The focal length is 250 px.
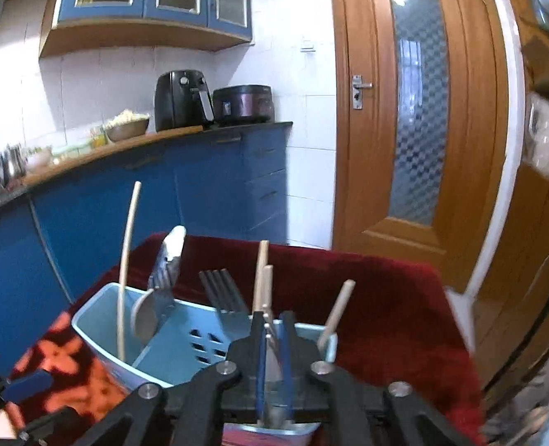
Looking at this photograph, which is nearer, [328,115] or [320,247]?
[328,115]

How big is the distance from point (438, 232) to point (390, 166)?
0.414m

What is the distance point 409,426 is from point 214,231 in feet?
3.368

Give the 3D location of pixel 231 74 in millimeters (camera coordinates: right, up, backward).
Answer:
(-262, 939, -1378)

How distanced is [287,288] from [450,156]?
1098 mm

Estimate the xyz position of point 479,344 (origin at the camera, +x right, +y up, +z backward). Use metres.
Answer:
(0.873, -0.471, -0.705)

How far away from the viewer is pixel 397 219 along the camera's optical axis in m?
1.226

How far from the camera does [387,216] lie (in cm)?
125.0

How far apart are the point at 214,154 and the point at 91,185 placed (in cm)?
48.9

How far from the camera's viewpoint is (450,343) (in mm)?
218

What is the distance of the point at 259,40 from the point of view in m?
1.198

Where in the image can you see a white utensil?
(273, 365)

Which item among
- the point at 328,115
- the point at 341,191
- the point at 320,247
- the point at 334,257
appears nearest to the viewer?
the point at 334,257

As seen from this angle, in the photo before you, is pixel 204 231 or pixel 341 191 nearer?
pixel 204 231

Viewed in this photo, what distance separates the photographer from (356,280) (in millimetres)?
352

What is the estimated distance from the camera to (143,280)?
36.3cm

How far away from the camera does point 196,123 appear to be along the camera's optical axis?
100.5cm

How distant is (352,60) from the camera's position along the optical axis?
102.2 cm
